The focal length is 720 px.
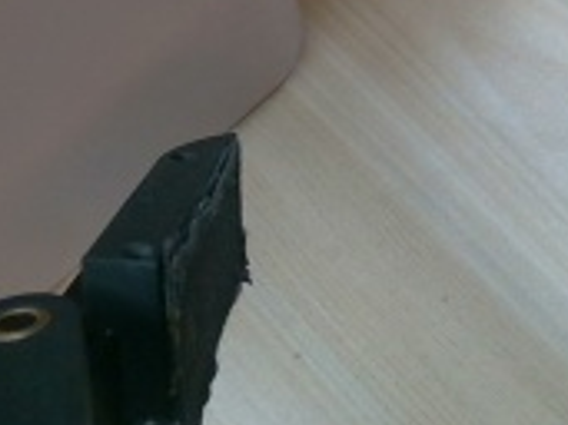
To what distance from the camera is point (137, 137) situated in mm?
187

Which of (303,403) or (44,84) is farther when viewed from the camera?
(303,403)

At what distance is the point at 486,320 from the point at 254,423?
7.2cm

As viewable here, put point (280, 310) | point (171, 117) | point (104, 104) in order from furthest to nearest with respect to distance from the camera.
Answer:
point (280, 310)
point (171, 117)
point (104, 104)

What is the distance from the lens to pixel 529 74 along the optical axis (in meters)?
0.218

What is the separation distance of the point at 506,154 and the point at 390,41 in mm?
52

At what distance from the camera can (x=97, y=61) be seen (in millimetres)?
149

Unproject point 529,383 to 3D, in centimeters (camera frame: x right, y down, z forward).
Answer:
(6.9, 4.8, 20.0)

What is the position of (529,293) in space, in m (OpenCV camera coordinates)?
(0.071, 0.023, 0.205)

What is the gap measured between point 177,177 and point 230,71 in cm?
11.1

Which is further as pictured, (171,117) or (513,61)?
(513,61)

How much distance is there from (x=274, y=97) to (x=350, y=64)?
0.088ft

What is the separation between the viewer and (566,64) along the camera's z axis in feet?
0.712

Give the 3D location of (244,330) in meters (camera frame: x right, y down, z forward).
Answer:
(-0.011, 0.034, 0.216)

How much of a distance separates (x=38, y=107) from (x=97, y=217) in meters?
0.063

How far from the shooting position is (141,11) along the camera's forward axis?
0.146m

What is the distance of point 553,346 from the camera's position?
201mm

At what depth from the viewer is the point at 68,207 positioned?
0.189 meters

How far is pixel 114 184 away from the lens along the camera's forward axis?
0.198 m

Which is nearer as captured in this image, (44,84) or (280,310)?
(44,84)

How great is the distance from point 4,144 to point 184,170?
73 mm

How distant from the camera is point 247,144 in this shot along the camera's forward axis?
0.228 m

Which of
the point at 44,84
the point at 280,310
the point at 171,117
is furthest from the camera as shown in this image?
the point at 280,310
